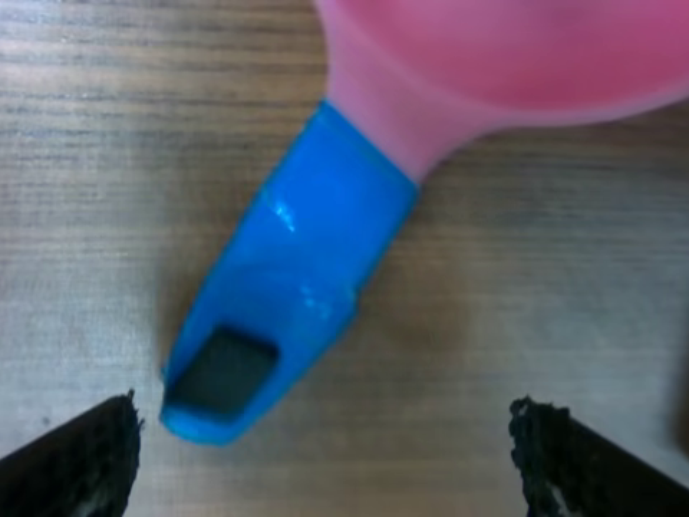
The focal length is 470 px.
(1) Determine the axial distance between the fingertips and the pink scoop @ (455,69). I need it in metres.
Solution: 0.013 m
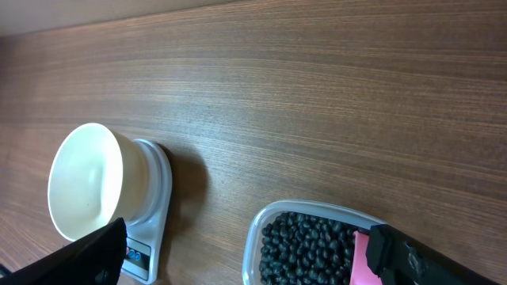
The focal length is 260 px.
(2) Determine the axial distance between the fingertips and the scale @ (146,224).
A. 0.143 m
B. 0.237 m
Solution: B
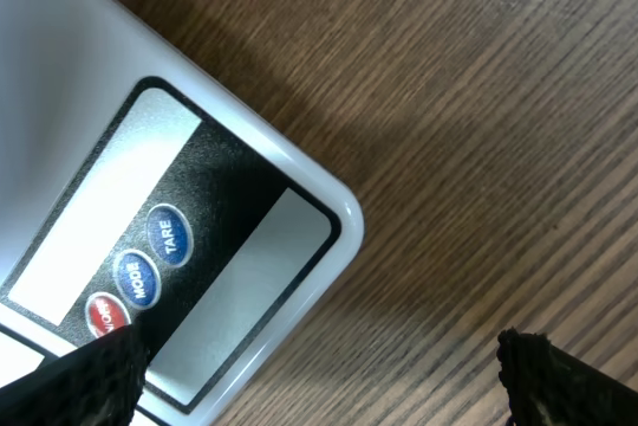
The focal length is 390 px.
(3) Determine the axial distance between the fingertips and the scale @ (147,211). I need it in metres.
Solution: 0.009 m
